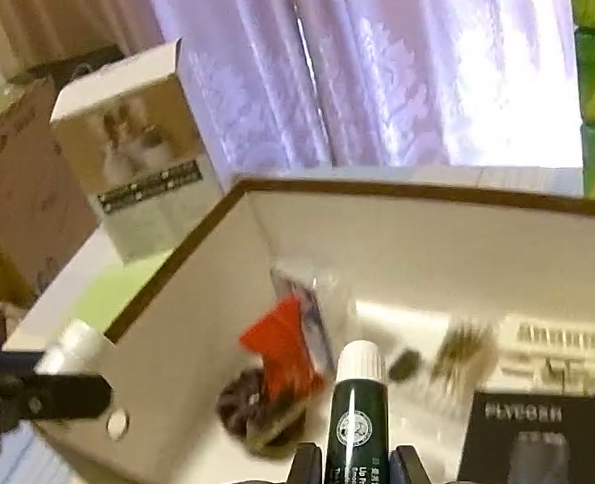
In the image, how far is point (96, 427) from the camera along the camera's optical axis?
1.166 feet

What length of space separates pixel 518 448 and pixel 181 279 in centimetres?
24.9

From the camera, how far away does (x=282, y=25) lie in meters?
1.424

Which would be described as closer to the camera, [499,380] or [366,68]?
[499,380]

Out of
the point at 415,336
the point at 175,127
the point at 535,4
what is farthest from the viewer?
the point at 535,4

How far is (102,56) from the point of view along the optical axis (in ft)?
5.149

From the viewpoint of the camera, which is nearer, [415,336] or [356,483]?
[356,483]

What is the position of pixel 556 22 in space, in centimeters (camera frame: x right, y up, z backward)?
(56.2, 50.8, -120.2)

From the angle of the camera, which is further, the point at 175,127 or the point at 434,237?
the point at 175,127

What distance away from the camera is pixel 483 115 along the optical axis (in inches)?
56.86

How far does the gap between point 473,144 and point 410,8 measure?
39.1cm

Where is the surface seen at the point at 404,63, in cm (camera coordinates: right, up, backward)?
(25.4, 44.5, -143.2)

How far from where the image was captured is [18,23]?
5.718 ft

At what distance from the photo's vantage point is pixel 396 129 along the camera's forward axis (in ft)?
5.023

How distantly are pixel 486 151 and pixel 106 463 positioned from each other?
4.597 feet

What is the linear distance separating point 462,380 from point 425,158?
126.9 cm

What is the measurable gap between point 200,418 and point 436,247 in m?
0.213

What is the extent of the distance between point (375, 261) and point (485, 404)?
15.5 centimetres

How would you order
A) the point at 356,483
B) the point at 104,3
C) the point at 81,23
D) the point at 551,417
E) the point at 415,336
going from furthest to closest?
1. the point at 81,23
2. the point at 104,3
3. the point at 415,336
4. the point at 551,417
5. the point at 356,483

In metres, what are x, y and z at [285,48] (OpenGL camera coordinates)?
(-0.036, 0.486, -1.461)

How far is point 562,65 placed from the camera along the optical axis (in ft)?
4.113

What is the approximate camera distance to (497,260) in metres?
0.389

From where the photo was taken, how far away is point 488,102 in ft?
4.619
